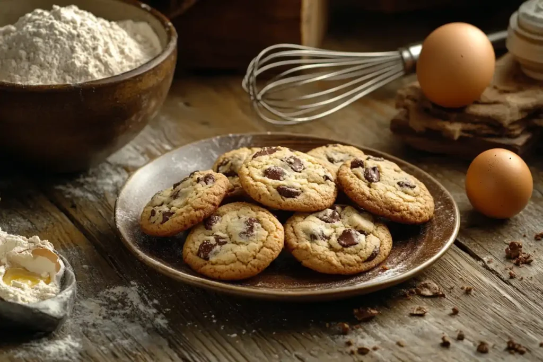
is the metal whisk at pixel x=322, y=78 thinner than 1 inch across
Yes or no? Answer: No
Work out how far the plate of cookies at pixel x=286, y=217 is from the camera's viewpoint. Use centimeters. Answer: Approximately 68.6 centimeters
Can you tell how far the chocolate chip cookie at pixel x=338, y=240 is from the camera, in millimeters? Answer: Approximately 653 millimeters
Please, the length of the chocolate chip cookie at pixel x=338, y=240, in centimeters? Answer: Approximately 6.6 centimeters
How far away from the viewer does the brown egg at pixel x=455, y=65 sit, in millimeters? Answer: Approximately 775 millimeters
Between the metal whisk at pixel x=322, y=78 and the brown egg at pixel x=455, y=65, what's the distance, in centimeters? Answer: Approximately 12.0 centimeters
